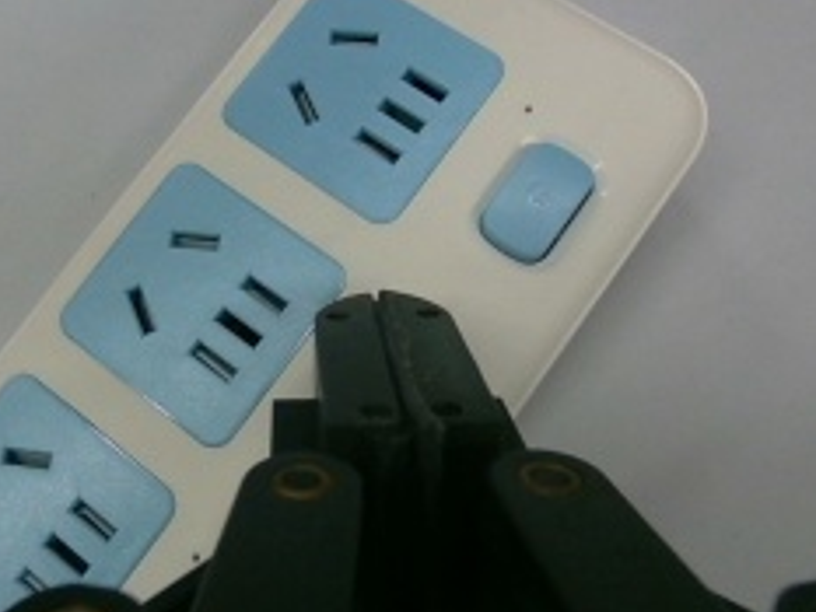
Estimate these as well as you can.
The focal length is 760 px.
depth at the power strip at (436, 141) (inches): 4.7
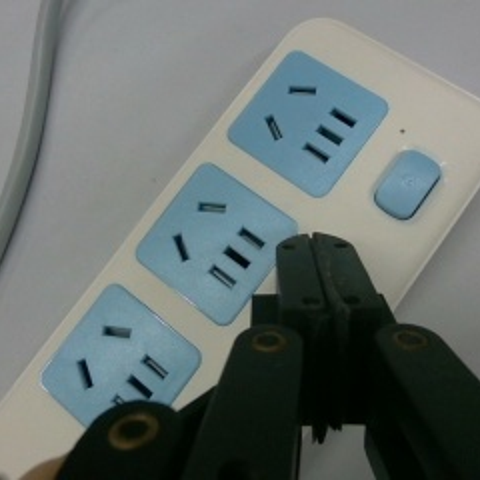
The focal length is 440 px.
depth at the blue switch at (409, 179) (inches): 4.5
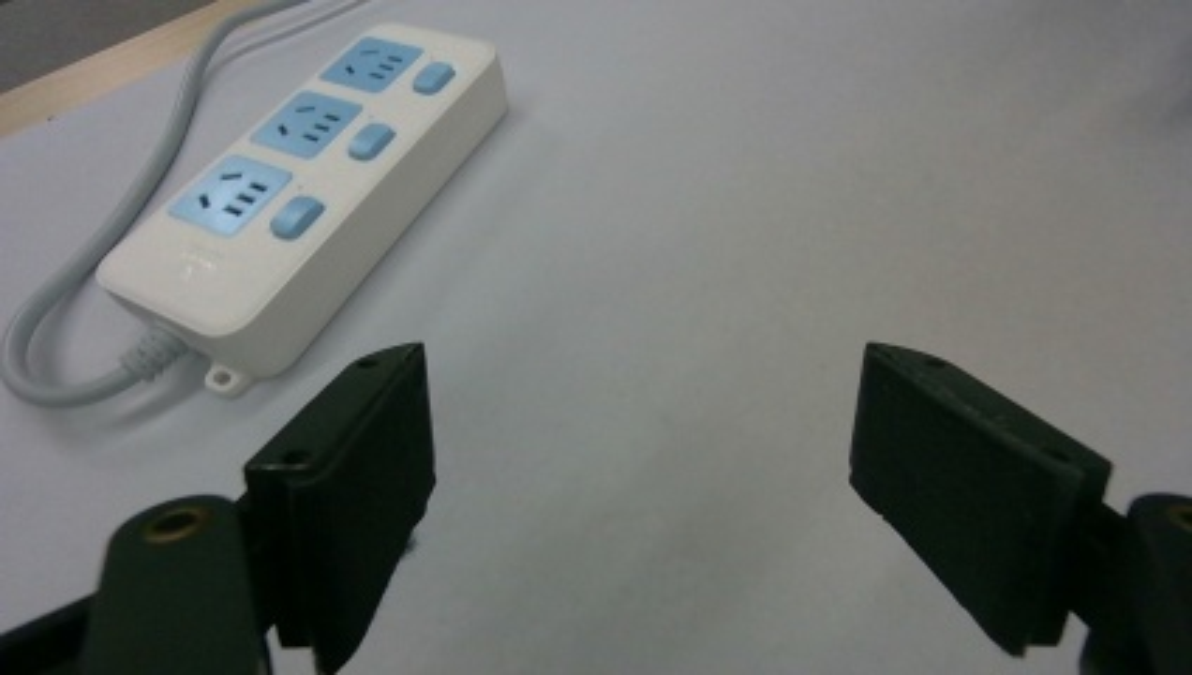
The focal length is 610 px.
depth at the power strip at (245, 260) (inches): 7.9
